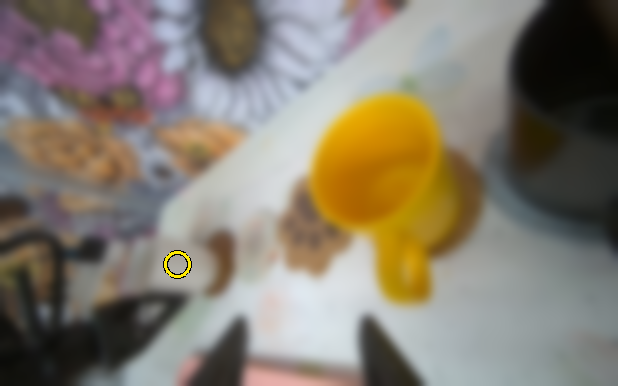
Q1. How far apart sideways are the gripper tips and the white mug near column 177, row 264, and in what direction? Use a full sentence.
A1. Lining my fingers up with the white mug near column 177, row 264 takes a sideways move of 17.6 centimetres to the left.

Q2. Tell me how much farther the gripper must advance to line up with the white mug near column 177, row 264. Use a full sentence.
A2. Looking down the gripper's axis, the fingertips are behind the white mug near column 177, row 264 by 18.1 centimetres.

